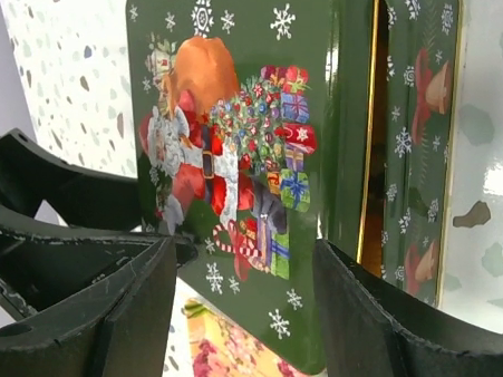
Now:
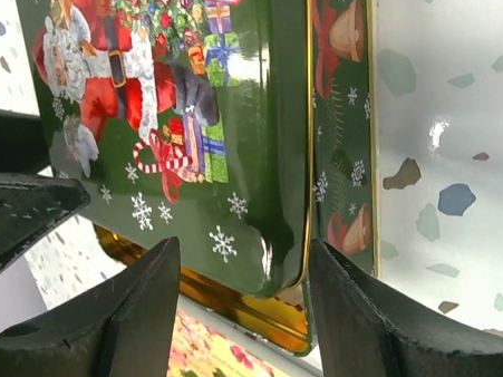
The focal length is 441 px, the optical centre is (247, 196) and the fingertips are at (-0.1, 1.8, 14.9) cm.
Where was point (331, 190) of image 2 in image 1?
[412, 223]
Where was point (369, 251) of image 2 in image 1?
[434, 282]
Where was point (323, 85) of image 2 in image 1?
[417, 134]
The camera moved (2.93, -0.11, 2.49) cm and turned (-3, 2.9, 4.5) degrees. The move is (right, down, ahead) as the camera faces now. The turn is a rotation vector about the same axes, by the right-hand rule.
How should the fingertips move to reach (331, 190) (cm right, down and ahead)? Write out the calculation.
In image 1: (412, 223)
Lens distortion: small
Without the rotation = (412, 223) rotated by (3, -2.9, -4.5) degrees = (388, 188)
Parallax in x = 388 - 331 = 57 px
Pixels from centre = 388 - 247 = 141 px
Depth = (focal length × move right - pixels from centre × move ahead) / parallax = (441 × 2.93 - 141 × 2.49) / 57 = (1292.13 - 351.09) / 57 = 941.04 / 57 = 16.5 cm
Right of the camera = (x - centre x) × depth / focal length = (331 - 247) × 16.5 / 441 = 3.1 cm
Down from the camera = (y - centre y) × depth / focal length = (190 - 196) × 16.5 / 441 = -0.2 cm
From the fingertips = (right, down, depth) - fingertips = (3.1, -0.2, 16.5) - (-0.1, 1.8, 14.9) = (3.2, -2.0, 1.6) cm
Between the fingers? no
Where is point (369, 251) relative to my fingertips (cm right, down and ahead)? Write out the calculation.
In image 1: (434, 282)
Lens distortion: small
Without the rotation = (434, 282) rotated by (3, -2.9, -4.5) degrees = (412, 243)
Parallax in x = 412 - 369 = 43 px
Pixels from centre = 412 - 247 = 165 px
Depth = (focal length × move right - pixels from centre × move ahead) / parallax = (441 × 2.93 - 165 × 2.49) / 43 = (1292.13 - 410.85) / 43 = 881.28 / 43 = 20.5 cm
Right of the camera = (x - centre x) × depth / focal length = (369 - 247) × 20.5 / 441 = 5.7 cm
Down from the camera = (y - centre y) × depth / focal length = (251 - 196) × 20.5 / 441 = 2.6 cm
From the fingertips = (right, down, depth) - fingertips = (5.7, 2.6, 20.5) - (-0.1, 1.8, 14.9) = (5.8, 0.8, 5.6) cm
Between the fingers? no
